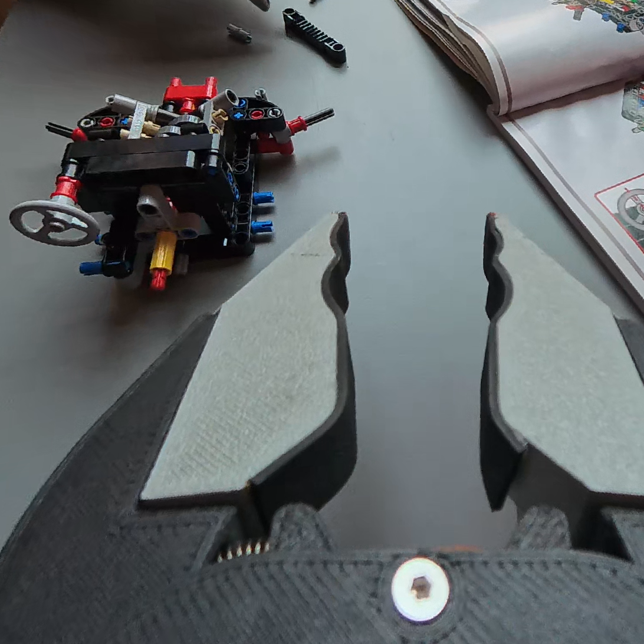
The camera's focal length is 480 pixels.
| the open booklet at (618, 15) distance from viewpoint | 21 cm |
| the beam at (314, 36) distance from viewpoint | 26 cm |
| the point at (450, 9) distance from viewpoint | 24 cm |
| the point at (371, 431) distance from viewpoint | 17 cm |
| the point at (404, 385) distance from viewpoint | 18 cm |
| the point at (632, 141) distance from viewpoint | 20 cm |
